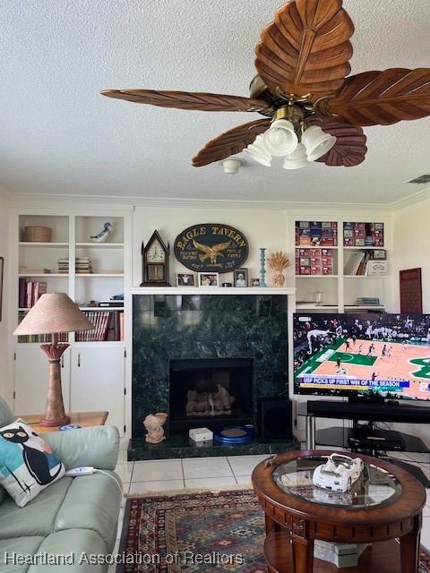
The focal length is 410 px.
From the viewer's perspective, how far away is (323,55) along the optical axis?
3.61 feet

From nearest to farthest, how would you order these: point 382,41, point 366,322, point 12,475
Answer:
1. point 382,41
2. point 12,475
3. point 366,322

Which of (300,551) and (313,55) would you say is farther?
(300,551)

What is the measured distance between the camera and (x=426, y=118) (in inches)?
90.0

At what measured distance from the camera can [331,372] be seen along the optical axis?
3.76 meters

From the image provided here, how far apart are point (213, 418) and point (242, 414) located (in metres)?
0.32

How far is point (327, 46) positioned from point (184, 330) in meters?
3.36

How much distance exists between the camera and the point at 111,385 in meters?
4.09

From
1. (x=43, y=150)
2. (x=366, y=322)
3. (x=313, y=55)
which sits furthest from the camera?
(x=366, y=322)

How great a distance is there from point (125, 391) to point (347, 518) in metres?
2.81

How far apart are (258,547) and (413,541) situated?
0.92m

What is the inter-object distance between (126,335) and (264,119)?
3005mm

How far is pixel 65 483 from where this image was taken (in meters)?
2.17

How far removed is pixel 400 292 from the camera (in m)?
4.39

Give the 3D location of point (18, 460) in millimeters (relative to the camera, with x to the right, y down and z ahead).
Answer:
(-985, 873, 2047)

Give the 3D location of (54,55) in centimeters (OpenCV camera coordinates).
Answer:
(-68, -97, 172)

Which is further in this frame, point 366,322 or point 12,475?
point 366,322

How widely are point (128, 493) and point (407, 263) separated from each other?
135 inches

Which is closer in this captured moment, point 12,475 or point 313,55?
point 313,55

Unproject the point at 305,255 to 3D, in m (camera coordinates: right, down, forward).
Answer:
(0.99, -0.34, 4.47)

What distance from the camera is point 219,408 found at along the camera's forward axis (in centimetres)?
439

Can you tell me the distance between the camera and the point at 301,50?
1.08 metres

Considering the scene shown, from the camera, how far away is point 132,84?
1962 mm
